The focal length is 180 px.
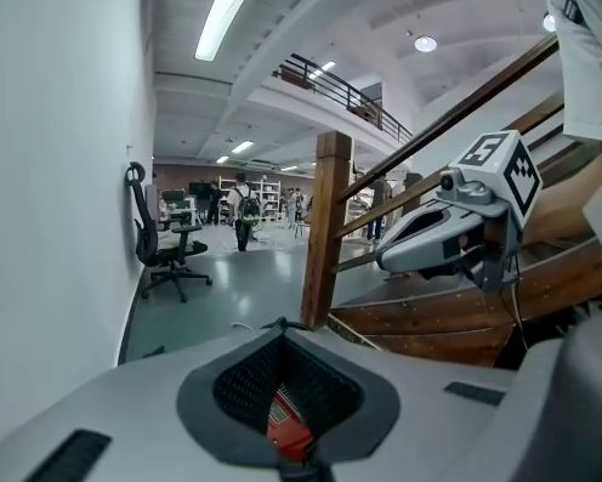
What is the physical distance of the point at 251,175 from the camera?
542.5 centimetres

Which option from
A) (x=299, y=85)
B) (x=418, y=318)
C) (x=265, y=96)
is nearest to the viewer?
(x=418, y=318)

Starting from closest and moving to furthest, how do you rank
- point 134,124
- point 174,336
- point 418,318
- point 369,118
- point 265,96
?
1. point 418,318
2. point 174,336
3. point 134,124
4. point 265,96
5. point 369,118

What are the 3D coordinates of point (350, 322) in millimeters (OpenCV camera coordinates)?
(324, 523, 1120)

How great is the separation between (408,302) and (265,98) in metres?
3.065

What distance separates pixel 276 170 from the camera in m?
5.614

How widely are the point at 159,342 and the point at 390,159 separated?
5.288 feet

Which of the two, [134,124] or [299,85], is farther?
[299,85]

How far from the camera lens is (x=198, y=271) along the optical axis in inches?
75.34

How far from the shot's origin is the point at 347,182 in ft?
3.447

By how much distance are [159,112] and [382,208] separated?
407.7cm

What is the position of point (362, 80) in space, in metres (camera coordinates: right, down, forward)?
(1.987, -4.863, 4.470)

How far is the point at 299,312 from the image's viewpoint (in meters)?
1.444

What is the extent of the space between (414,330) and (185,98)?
402.3 centimetres

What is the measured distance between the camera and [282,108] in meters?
2.544

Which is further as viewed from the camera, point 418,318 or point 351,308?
point 351,308

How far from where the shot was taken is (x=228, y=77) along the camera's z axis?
1878mm

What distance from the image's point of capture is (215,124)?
3.326 metres

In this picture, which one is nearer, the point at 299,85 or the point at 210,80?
the point at 210,80

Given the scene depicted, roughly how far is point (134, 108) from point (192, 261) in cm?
185.2

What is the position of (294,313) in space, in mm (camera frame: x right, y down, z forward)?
(-47, 592, 1425)

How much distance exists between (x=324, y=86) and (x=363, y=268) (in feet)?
11.908

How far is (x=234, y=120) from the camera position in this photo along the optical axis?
3.325 metres
